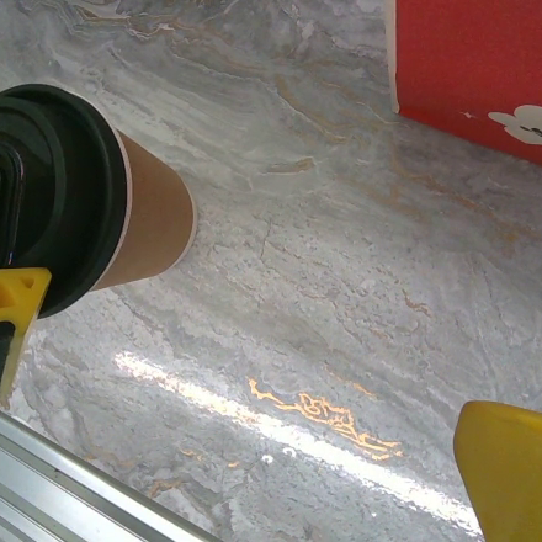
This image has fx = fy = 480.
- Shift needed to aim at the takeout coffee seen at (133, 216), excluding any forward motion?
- left: 3.1 centimetres / up: 0.6 centimetres
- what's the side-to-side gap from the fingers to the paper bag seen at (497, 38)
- right: 7.2 centimetres
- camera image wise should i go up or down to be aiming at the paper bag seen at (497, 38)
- up
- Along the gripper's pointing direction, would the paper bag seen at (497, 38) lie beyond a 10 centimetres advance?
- no
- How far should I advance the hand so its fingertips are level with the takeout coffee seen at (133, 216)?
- around 9.7 centimetres
